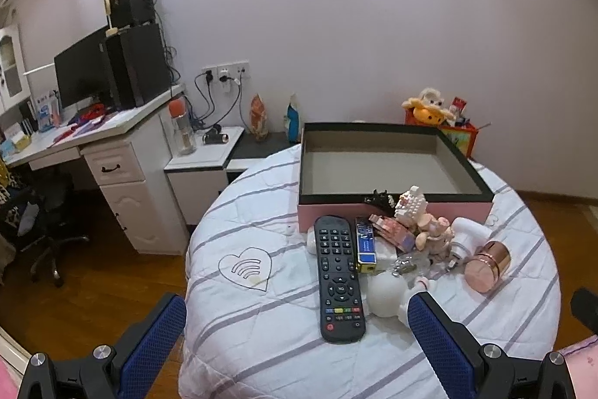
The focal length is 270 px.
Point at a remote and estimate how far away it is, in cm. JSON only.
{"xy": [338, 276], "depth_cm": 27.6}
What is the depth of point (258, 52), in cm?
109.7
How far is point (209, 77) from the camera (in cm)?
116.8
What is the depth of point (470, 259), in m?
0.273
